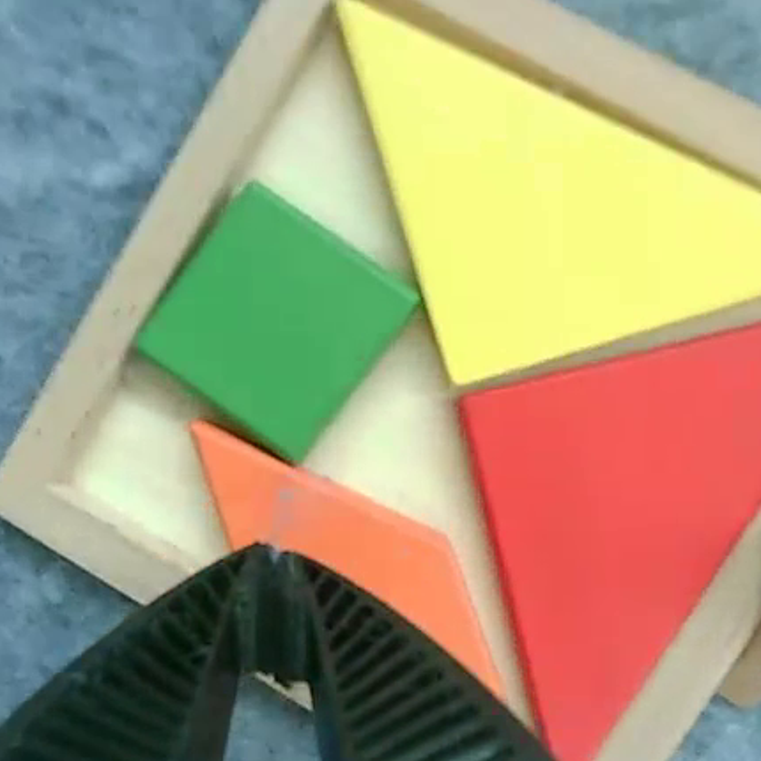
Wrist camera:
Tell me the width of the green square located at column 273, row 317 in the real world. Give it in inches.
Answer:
approximately 1.4 inches
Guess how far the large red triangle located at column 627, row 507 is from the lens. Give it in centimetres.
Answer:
approximately 12.7 centimetres
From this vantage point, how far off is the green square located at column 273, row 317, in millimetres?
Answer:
approximately 132 millimetres
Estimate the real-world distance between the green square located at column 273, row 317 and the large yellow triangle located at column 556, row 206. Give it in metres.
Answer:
approximately 0.049 metres
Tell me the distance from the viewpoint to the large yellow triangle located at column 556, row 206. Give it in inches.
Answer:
approximately 5.0 inches
